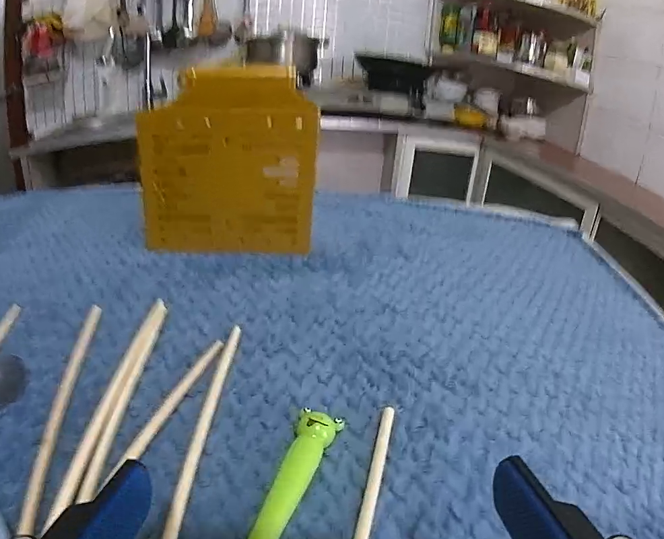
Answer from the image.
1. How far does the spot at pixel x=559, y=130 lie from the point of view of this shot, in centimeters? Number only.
162.8
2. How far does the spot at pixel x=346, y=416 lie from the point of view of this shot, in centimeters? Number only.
20.8
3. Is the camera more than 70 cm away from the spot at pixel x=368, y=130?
Yes.
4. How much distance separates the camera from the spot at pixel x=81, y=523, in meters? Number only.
0.063
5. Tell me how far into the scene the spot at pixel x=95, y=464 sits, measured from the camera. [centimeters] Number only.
15.6
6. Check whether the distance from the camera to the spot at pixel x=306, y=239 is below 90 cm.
Yes.
